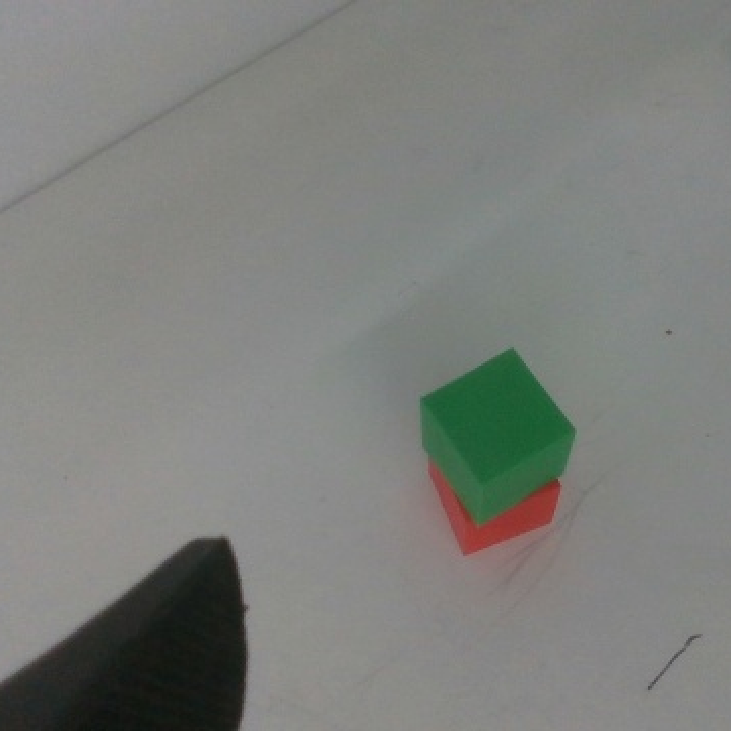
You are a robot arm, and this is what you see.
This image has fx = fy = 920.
Euclidean distance, fingertips → the green cube?
11.3 inches
